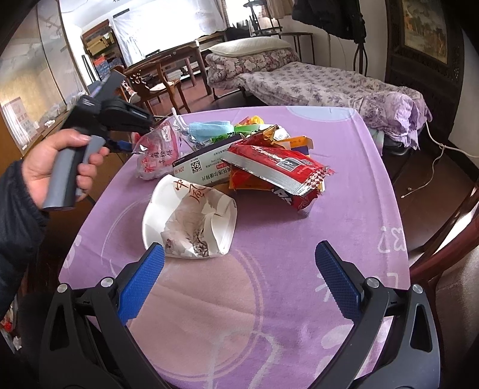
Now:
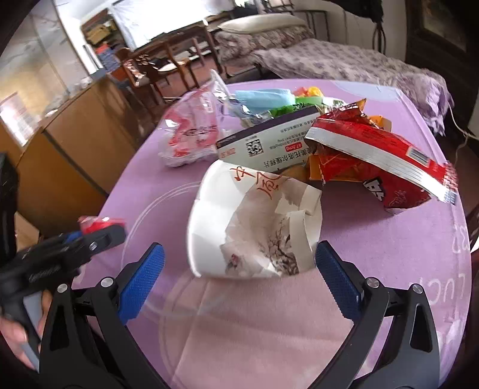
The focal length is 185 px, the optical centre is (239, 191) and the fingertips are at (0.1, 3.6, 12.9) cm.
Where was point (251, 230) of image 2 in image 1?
[183, 224]
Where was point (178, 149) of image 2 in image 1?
[147, 167]
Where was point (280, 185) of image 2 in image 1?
[206, 194]
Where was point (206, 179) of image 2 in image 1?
[157, 188]
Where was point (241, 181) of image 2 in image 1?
[179, 190]
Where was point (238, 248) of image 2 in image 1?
[171, 235]
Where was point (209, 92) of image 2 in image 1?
[168, 126]
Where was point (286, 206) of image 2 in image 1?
[208, 208]
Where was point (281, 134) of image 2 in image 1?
[214, 156]
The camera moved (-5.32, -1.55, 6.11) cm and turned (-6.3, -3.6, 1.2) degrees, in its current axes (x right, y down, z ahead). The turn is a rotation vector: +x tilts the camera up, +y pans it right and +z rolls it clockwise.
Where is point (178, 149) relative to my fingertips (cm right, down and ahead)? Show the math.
In image 1: (147, 167)
Lens distortion: too large to triangulate
Depth by eye ≈ 17.8 cm
Right of the camera ≈ -6.3 cm
Down from the camera ≈ -4.3 cm
From the fingertips = (right, down, depth) − fingertips = (-6.3, -4.3, 17.8) − (0.1, 3.6, 12.9) = (-6.4, -7.9, 4.9) cm
If I closed now, would that point be between the fingertips? no
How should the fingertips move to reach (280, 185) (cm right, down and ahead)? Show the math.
In image 1: (206, 194)
Lens distortion: small
Corrected for the turn = (206, 194) rotated by (6.3, 3.6, -1.2) degrees = (218, 174)
Parallax in x = 218 − 280 = -62 px
Pixels from centre = 218 − 239 = -21 px
Depth = (focal length × move right − pixels from centre × move ahead) ÷ parallax = (185 × (-5.32) − (-21) × 6.11) ÷ (-62) = (-984.2 − (-128.31)) ÷ (-62) = -855.89 ÷ (-62) = 13.8 cm
Right of the camera = (x − centre x) × depth ÷ focal length = (280 − 239) × 13.8 ÷ 185 = 3.1 cm
Down from the camera = (y − centre y) × depth ÷ focal length = (185 − 191) × 13.8 ÷ 185 = -0.4 cm
From the fingertips = (right, down, depth) − fingertips = (3.1, -0.4, 13.8) − (0.1, 3.6, 12.9) = (3.0, -4.0, 0.9) cm
If I closed now, would that point be between the fingertips? no
